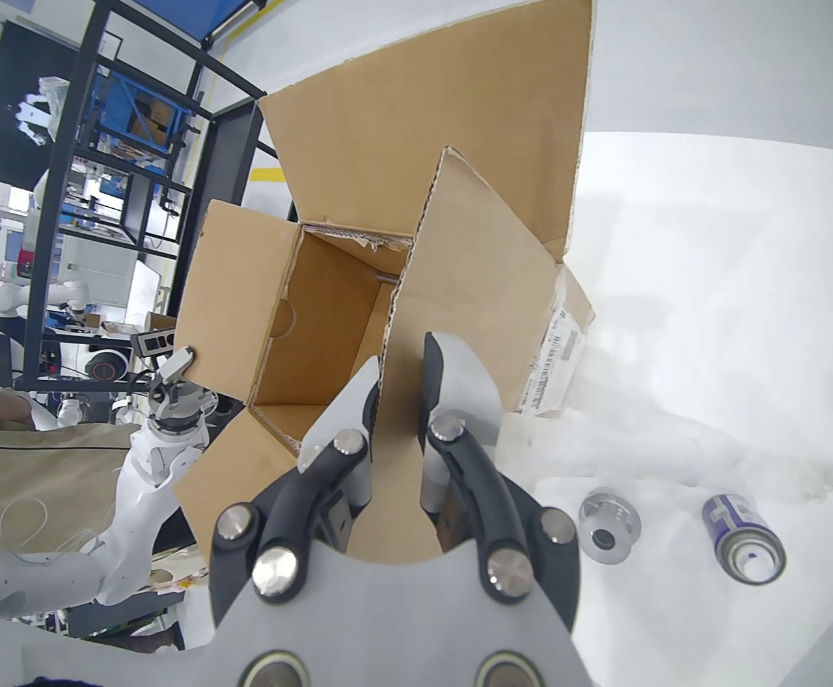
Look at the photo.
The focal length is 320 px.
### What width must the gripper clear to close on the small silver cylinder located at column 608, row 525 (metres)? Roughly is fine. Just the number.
0.07

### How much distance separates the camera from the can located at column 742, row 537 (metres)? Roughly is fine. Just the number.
0.21

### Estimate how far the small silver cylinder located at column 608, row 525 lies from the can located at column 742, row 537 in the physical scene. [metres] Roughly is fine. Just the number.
0.10

